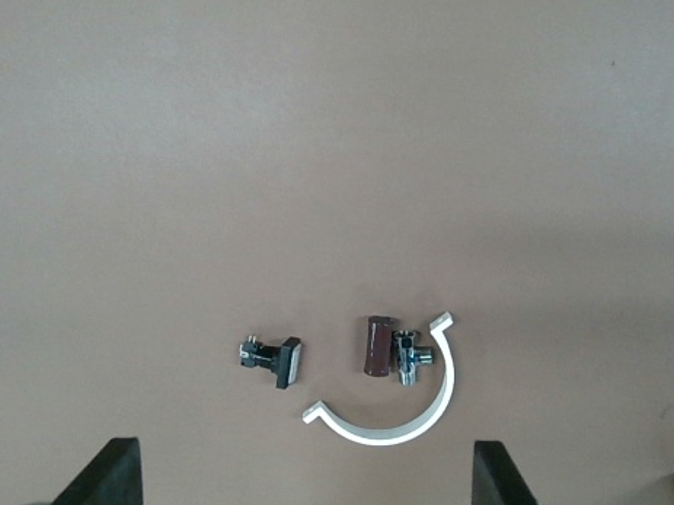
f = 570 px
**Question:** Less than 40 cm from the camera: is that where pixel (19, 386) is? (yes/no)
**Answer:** no

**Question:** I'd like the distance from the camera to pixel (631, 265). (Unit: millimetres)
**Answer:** 596 mm

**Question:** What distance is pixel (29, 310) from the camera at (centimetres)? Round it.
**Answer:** 64 cm

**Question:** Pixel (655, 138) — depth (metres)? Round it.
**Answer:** 0.57 m

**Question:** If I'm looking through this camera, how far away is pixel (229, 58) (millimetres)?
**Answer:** 582 mm

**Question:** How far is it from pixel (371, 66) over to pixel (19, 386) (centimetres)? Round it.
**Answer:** 54 cm

